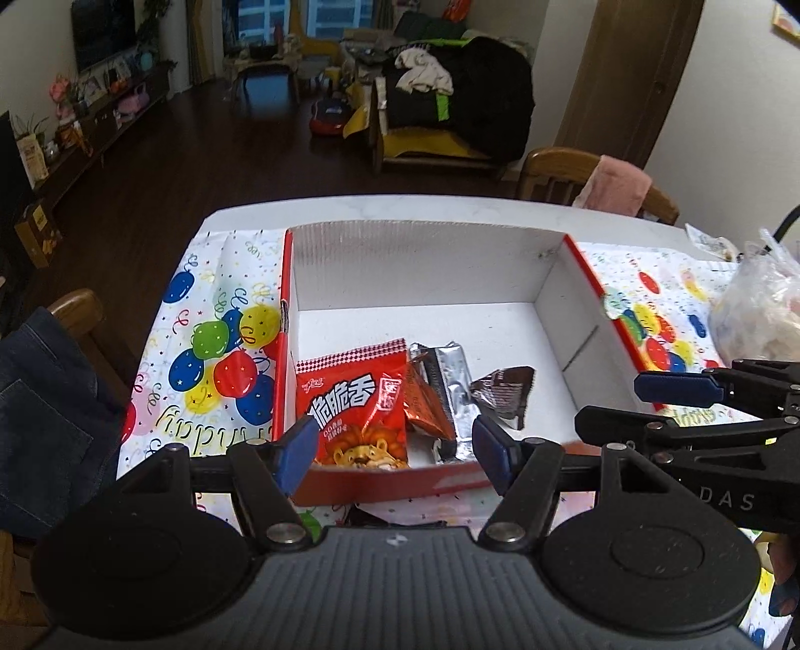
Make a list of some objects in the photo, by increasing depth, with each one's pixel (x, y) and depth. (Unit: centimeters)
- red snack bag: [355, 397]; 25.2 cm
- brown snack packet: [424, 411]; 27.8 cm
- brown snack packet: [503, 392]; 31.3 cm
- silver foil snack packet: [445, 369]; 33.8 cm
- white cardboard box: [510, 296]; 42.1 cm
- pink towel: [615, 186]; 75.9 cm
- wooden chair: [557, 175]; 77.4 cm
- white cloth: [425, 73]; 149.6 cm

